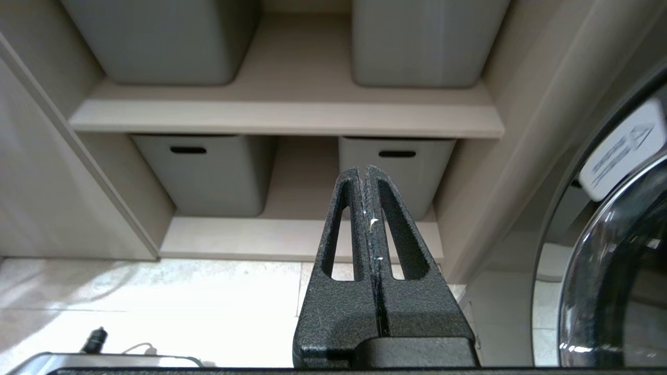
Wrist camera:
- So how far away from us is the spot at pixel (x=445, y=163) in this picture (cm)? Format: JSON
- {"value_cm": 68.8}
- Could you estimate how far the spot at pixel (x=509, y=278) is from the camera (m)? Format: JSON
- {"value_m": 0.480}
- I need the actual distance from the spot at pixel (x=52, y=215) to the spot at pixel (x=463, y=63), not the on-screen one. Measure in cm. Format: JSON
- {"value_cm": 83.0}
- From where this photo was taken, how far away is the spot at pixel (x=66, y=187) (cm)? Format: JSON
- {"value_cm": 60.5}
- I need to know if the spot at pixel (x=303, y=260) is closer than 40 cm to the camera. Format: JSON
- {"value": false}
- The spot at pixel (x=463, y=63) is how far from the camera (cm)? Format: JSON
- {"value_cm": 52.7}
